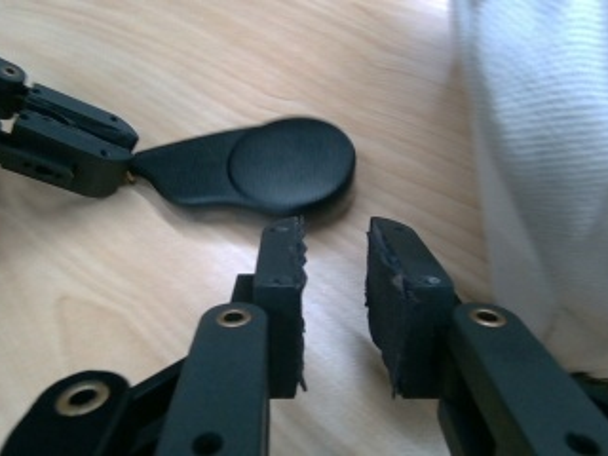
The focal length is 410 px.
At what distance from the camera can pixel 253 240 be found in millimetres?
152

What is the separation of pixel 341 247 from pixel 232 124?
0.08m

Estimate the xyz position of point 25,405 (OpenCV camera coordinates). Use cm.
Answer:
(-8.3, 5.3, 12.1)

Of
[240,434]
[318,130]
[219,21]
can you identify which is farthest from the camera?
[219,21]

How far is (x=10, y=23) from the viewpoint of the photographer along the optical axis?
0.871ft

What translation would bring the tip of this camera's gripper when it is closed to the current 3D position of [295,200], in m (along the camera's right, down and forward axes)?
(-0.011, -0.016, 0.031)

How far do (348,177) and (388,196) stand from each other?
0.074ft

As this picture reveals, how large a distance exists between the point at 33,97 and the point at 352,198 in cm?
12.5

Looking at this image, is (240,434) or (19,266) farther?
(19,266)

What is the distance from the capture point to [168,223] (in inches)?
6.27

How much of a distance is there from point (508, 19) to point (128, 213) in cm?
14.5

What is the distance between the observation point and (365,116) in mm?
190

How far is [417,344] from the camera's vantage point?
7.5cm

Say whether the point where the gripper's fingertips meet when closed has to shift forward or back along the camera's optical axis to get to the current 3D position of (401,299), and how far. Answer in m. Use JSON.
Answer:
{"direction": "back", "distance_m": 0.038}

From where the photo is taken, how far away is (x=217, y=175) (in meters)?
0.15

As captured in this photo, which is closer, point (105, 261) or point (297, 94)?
point (105, 261)

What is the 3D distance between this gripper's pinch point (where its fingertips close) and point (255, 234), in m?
0.05

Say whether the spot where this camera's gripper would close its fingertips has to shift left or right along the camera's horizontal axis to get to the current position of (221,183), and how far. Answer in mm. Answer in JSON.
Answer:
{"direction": "left", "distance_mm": 38}

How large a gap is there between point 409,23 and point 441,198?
13.1 centimetres

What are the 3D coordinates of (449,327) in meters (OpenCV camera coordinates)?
(0.025, 0.017, 0.072)

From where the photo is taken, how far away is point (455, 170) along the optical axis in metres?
0.17

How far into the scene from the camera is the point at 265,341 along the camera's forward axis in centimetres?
6.3

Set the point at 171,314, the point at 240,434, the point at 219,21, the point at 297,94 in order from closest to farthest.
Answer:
the point at 240,434 → the point at 171,314 → the point at 297,94 → the point at 219,21

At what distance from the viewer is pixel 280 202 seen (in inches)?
5.66

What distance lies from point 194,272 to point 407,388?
9.0 centimetres

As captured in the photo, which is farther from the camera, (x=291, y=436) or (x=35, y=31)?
(x=35, y=31)

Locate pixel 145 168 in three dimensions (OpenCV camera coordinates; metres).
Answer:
(-0.062, -0.023, 0.160)
